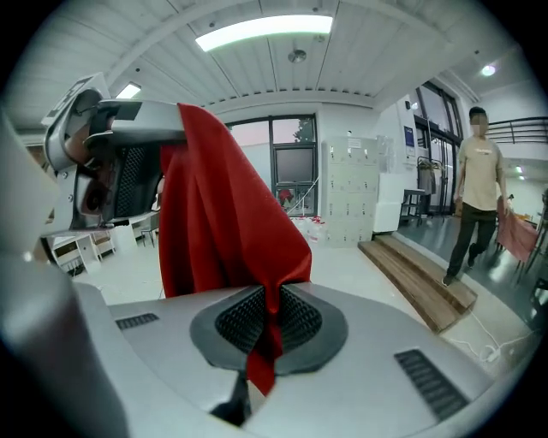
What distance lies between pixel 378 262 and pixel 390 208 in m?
0.98

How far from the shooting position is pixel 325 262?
169.1 centimetres

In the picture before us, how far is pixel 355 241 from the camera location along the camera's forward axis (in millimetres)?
1971

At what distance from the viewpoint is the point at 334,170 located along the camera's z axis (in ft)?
5.77

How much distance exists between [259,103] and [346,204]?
235.0 centimetres

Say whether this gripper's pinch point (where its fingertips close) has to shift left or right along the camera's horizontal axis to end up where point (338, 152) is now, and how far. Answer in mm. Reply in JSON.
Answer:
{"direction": "right", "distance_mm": 944}

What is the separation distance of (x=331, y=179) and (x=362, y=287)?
1.49 metres

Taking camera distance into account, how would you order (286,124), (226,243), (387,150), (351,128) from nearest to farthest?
(226,243) < (387,150) < (351,128) < (286,124)

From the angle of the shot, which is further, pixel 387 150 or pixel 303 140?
pixel 303 140

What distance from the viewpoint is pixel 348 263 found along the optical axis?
1.58m

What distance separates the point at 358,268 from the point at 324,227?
30.22 inches

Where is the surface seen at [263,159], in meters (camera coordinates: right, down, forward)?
(-0.243, -1.152, 2.500)

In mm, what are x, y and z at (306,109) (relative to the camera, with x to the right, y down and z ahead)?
(594, -2046, 2041)

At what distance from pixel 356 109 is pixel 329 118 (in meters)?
0.63

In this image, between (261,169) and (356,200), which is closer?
(356,200)

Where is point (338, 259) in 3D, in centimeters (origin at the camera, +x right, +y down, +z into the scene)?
(91.8, 63.3, 170.9)

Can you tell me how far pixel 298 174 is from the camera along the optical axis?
2546mm

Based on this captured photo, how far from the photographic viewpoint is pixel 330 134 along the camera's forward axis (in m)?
2.02

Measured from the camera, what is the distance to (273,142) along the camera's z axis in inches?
95.29

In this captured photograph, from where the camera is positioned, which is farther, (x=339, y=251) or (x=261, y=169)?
(x=261, y=169)

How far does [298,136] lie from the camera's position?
7.740 feet

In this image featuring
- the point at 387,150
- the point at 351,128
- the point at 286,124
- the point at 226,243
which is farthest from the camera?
the point at 286,124

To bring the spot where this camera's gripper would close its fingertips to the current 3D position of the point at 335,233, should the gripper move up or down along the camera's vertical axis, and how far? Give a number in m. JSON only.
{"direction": "down", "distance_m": 0.239}

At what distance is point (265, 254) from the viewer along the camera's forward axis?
93mm

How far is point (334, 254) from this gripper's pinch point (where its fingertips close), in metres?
2.06

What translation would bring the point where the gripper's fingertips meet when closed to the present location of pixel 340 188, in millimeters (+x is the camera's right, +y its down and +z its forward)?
(990, -467, 1702)

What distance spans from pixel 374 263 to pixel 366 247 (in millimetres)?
342
